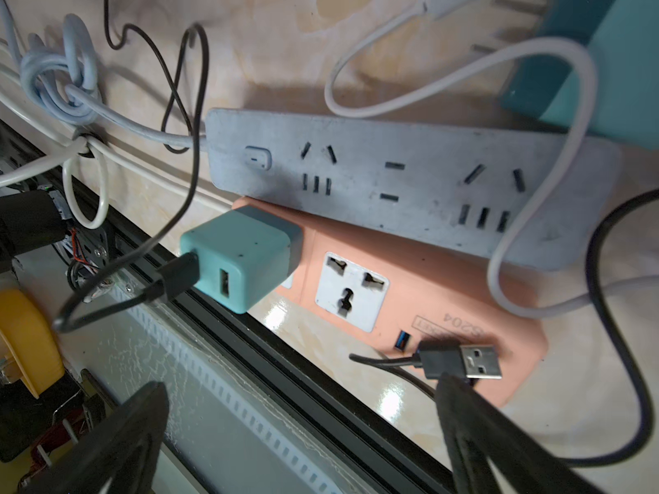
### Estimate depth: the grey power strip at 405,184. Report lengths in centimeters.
12.0 cm

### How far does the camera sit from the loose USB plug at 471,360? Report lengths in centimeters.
12.6 cm

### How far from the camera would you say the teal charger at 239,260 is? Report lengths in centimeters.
11.0 cm

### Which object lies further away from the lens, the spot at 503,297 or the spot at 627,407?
the spot at 627,407

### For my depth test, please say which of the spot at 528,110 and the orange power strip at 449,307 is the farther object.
the orange power strip at 449,307

